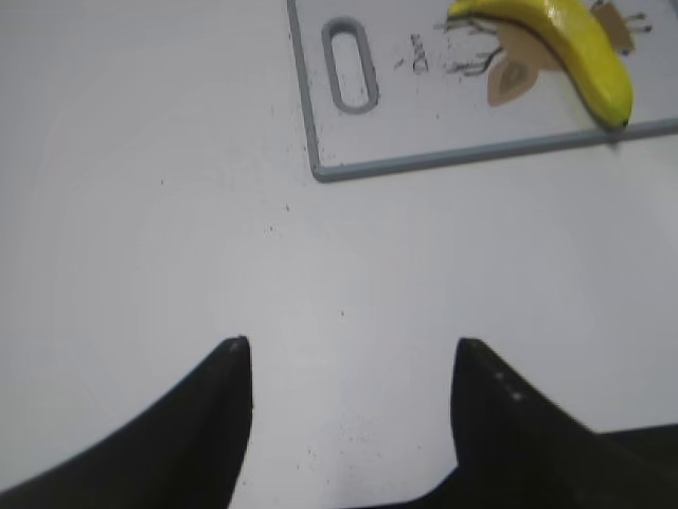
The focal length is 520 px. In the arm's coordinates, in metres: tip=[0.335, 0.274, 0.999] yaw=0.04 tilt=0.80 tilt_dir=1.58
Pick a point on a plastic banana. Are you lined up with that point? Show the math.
Plastic banana: pixel (564, 23)
Where the gripper would land, going straight down: (334, 448)
Gap right in the image ≈ 0.187 m
Gap up in the image ≈ 0.330 m
Image right, in the arm's axes = (cos(yaw), sin(yaw)) = (cos(0.04), sin(0.04)) = (0.999, 0.040)
Image up, in the arm's axes = (-sin(yaw), cos(yaw)) = (-0.040, 0.999)
Move = gap right × image right + gap up × image up = 0.187 × (0.999, 0.040) + 0.330 × (-0.040, 0.999) = (0.174, 0.337) m
Target = tip + move = (0.335, 0.274) + (0.174, 0.337) = (0.509, 0.611) m
Distance to move = √(0.174² + 0.337²) = 0.379 m
Lined up (within 0.02 m)? 0.379 ≥ 0.02, so no
